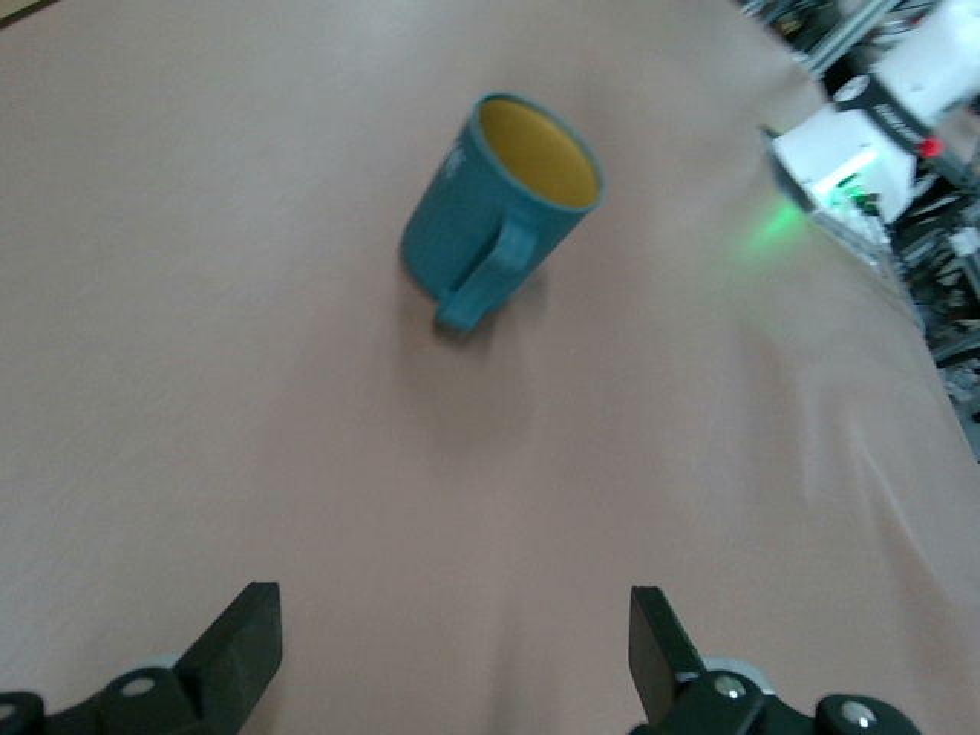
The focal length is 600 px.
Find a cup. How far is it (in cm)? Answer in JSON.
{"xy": [498, 207], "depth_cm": 28.3}
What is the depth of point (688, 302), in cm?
49.5
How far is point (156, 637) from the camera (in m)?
0.20
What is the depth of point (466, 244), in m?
0.30
